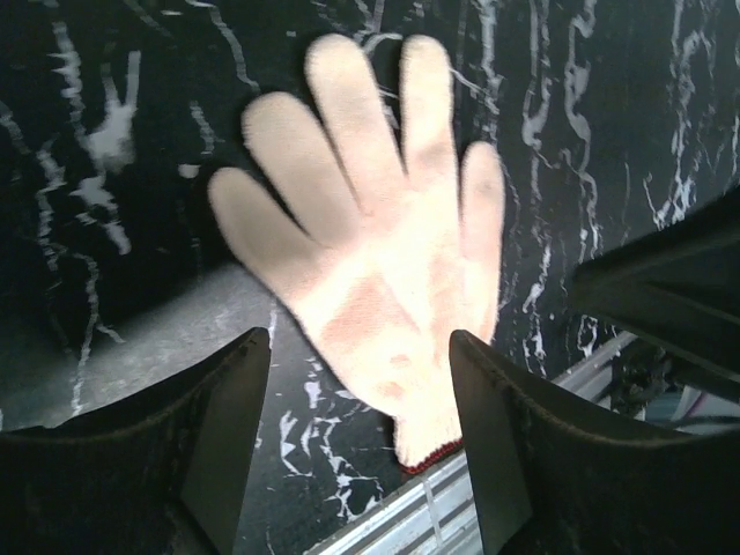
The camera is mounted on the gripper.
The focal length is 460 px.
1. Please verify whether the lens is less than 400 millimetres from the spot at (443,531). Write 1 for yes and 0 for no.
1
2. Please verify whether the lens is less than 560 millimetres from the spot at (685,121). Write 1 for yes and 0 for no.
1
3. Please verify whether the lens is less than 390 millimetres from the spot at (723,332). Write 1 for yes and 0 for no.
1
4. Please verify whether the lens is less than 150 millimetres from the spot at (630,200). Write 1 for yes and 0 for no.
0
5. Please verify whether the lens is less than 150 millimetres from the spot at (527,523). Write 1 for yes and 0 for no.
1
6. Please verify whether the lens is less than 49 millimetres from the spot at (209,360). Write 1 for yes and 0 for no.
0
